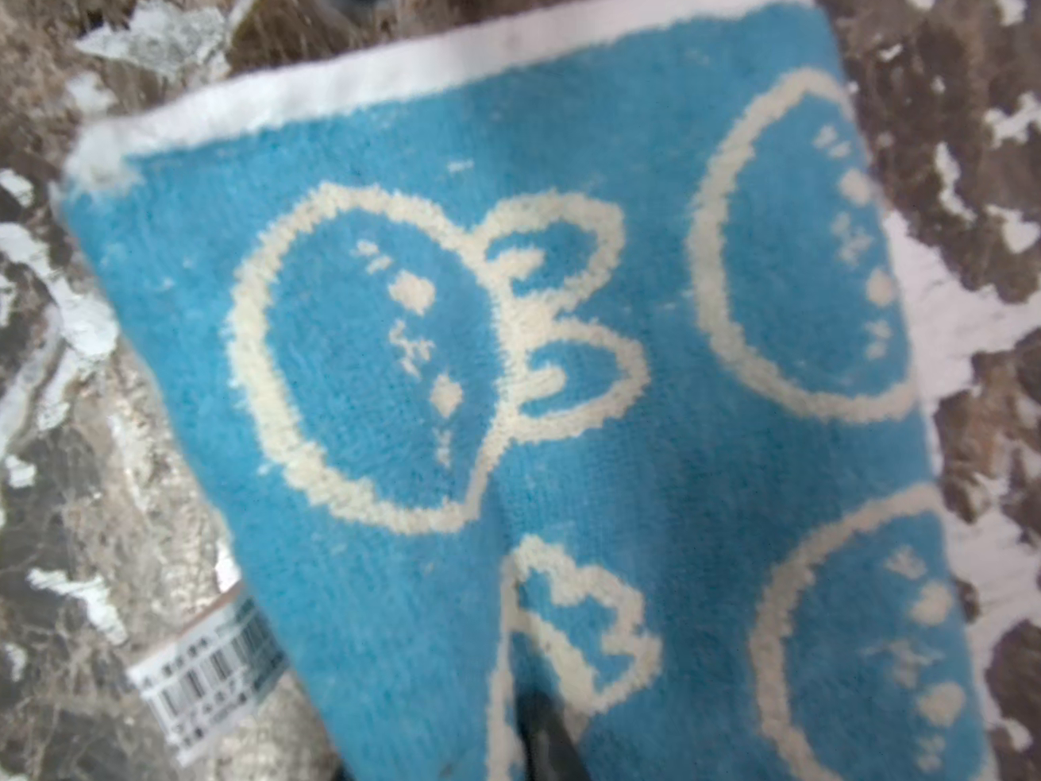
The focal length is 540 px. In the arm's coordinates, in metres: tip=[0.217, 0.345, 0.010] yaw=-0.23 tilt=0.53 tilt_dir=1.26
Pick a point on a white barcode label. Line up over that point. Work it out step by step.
White barcode label: at (210, 681)
Going straight down, the gripper lands at: (451, 727)
Error right in the picture: about -0.044 m
Error up in the picture: about 0.006 m
Picture right, in the arm's axes = (cos(yaw), sin(yaw)) = (cos(-0.23), sin(-0.23)) = (0.974, -0.228)
Picture up, in the arm's axes = (-sin(yaw), cos(yaw)) = (0.228, 0.974)
Move = error right * picture right + error up * picture up = -0.044 * (0.974, -0.228) + 0.006 * (0.228, 0.974) = (-0.041, 0.016) m
Goal = tip + move = (0.217, 0.345) + (-0.041, 0.016) = (0.176, 0.361) m
Distance to move = sqrt((-0.041)^2 + 0.016^2) = 0.044 m
Lined up before the move (within 0.02 m)? 0.044 >= 0.02, so no
